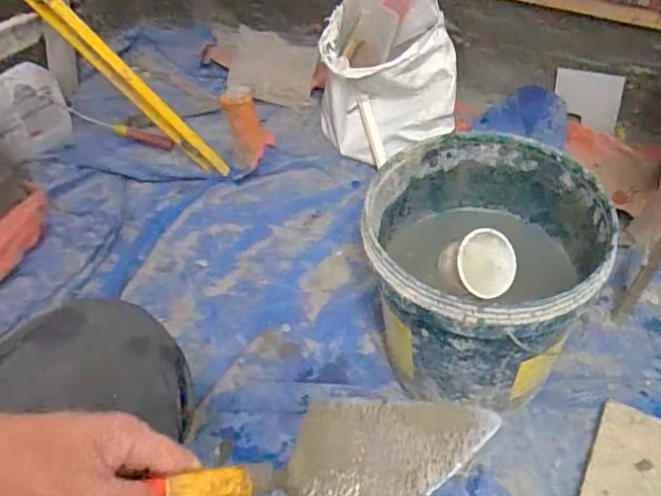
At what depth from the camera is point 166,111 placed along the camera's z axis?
1078 millimetres

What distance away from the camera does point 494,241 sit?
761mm

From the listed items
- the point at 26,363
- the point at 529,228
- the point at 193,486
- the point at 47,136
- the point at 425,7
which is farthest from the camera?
the point at 47,136

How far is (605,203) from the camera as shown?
0.66 m

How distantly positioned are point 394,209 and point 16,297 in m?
0.63

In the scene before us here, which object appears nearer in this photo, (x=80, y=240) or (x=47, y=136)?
(x=80, y=240)

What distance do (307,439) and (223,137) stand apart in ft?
3.05

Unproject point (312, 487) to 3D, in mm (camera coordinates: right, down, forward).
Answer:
(-9, 173, 428)

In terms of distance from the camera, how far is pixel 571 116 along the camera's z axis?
121.1 cm

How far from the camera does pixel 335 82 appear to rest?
1172mm

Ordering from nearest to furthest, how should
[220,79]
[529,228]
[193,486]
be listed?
[193,486] < [529,228] < [220,79]

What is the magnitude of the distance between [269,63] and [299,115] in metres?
0.18

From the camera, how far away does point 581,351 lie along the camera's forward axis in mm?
849

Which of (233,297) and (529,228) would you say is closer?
(529,228)

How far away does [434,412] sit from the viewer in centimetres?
44.7

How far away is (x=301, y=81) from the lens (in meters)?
1.41

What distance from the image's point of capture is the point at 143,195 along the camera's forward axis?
1203 mm

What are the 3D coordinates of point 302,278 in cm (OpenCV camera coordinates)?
(-4.2, 5.3, 104.3)

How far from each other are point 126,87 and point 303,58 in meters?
0.49

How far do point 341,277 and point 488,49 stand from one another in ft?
2.10

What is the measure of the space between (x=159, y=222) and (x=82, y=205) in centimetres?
14.9

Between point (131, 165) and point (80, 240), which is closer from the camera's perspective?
point (80, 240)

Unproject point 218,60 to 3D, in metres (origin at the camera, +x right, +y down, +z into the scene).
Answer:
(-0.278, -0.490, 1.494)
